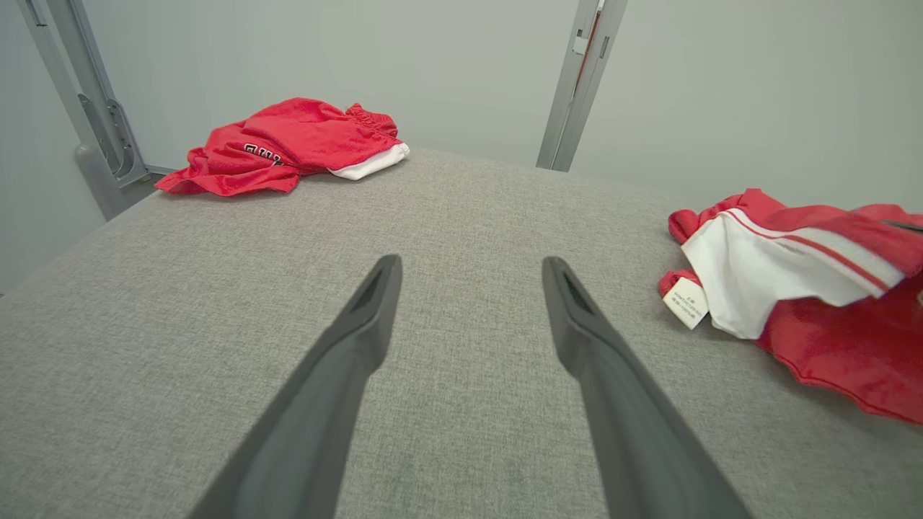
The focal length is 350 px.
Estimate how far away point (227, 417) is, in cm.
16.1
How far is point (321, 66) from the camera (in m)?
0.689
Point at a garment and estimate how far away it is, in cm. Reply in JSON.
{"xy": [299, 139], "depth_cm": 33.0}
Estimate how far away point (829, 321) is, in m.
0.198
